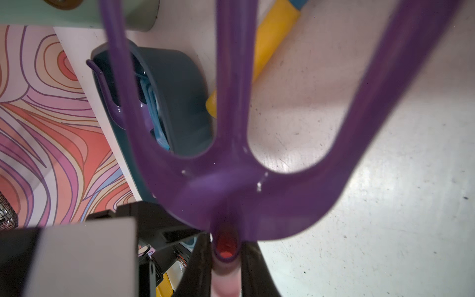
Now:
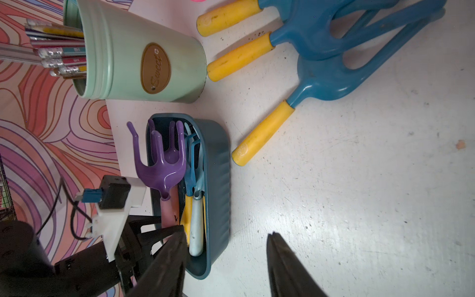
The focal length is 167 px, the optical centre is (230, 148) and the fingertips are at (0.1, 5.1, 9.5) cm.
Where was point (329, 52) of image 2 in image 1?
out of view
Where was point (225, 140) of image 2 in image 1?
[197, 81]
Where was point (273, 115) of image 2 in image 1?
[263, 31]
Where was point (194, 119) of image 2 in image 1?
[139, 49]
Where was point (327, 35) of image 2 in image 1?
out of view
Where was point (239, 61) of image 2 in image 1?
out of view
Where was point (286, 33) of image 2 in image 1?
out of view
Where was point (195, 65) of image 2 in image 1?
out of view
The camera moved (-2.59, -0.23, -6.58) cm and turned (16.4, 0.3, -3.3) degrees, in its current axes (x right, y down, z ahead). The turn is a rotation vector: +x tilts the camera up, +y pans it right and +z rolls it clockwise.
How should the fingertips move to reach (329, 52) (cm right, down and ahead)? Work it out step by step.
Match in image 1: out of view, so can't triangulate
Depth by eye ≈ 14.8 cm
Right of the camera ≈ 8.9 cm
Down from the camera ≈ -7.9 cm
From the fingertips = (right, down, depth) − fingertips = (8.9, -7.9, 14.8) − (0.1, 5.1, 9.5) = (8.8, -13.0, 5.3) cm
Is that point where the fingertips would close? no
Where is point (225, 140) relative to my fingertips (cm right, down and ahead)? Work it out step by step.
Match in image 1: (197, 81)
Lens distortion: small
Without the rotation = (197, 81) rotated by (-16.4, -0.3, 3.3) degrees = (201, 130)
Parallax in x = 201 − 225 = -24 px
Pixels from centre = 201 − 230 = -29 px
Depth = (focal length × move right − pixels from centre × move ahead) ÷ parallax = (167 × (-2.59) − (-29) × (-6.58)) ÷ (-24) = (-432.53 − 190.82) ÷ (-24) = -623.35 ÷ (-24) = 26.0 cm
Right of the camera = (x − centre x) × depth ÷ focal length = (225 − 230) × 26.0 ÷ 167 = -0.8 cm
Down from the camera = (y − centre y) × depth ÷ focal length = (140 − 148) × 26.0 ÷ 167 = -1.2 cm
From the fingertips = (right, down, depth) − fingertips = (-0.8, -1.2, 26.0) − (0.1, 5.1, 9.5) = (-0.9, -6.3, 16.5) cm
Is that point where the fingertips would close? no
